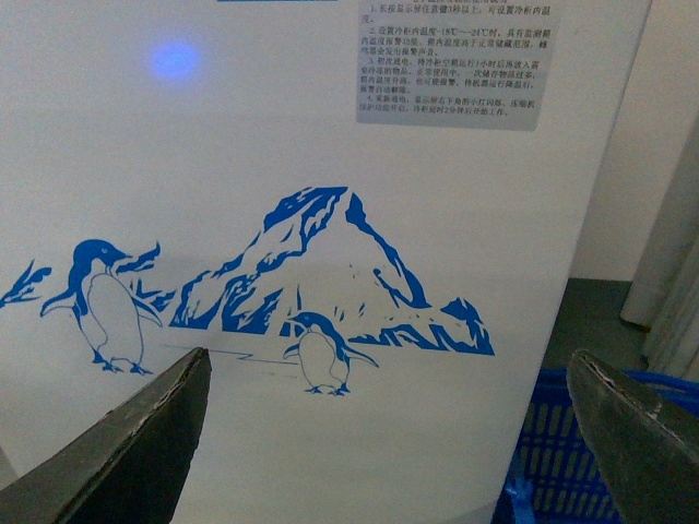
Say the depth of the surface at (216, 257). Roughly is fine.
0.31 m.

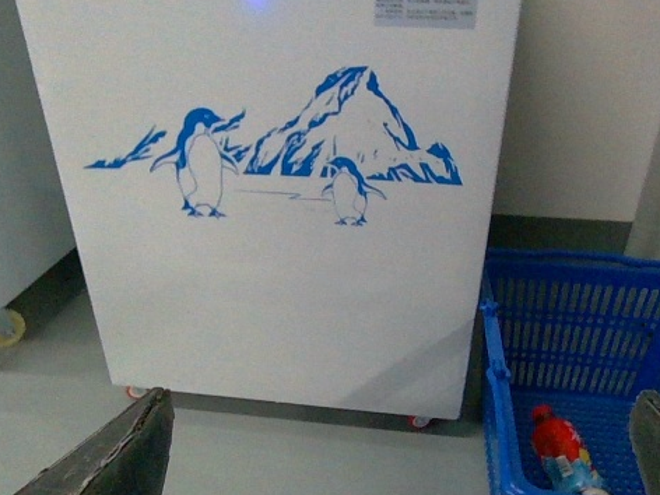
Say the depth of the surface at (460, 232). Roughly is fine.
0.63 m.

